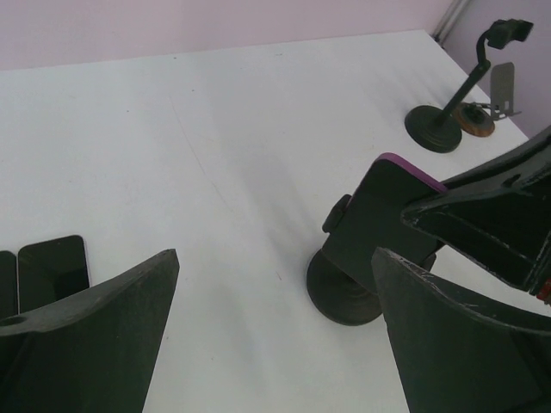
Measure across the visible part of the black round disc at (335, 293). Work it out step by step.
Physical size ≈ 10.1 cm
Edge pixels: (307, 270), (369, 321)
Size in pixels = √((369 − 307)² + (321 − 270)²) = 80 px
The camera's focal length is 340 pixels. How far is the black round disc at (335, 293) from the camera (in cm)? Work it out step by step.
Distance = focal length × physical size ÷ size in pixels = 340 × 10.1 ÷ 80 = 42.9 cm
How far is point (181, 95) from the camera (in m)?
0.578
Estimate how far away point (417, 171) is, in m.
0.220
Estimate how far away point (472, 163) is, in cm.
62.9
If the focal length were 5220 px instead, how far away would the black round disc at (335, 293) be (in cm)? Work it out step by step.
Distance = focal length × physical size ÷ size in pixels = 5220 × 10.1 ÷ 80 = 659.0 cm
